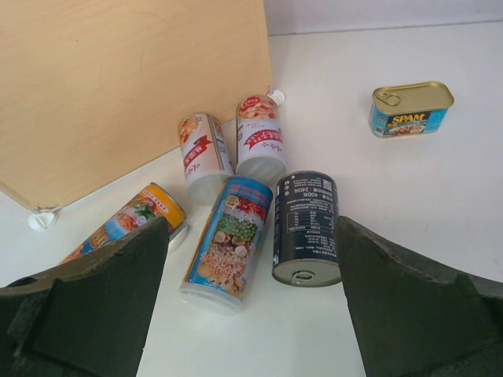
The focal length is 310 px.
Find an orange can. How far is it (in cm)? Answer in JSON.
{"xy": [130, 221], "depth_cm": 34.5}
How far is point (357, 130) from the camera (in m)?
0.46
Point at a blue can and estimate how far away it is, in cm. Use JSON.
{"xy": [230, 239], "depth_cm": 31.7}
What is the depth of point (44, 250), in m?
0.41
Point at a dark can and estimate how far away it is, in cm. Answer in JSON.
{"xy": [306, 228], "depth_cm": 30.0}
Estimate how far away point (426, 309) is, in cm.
6.9
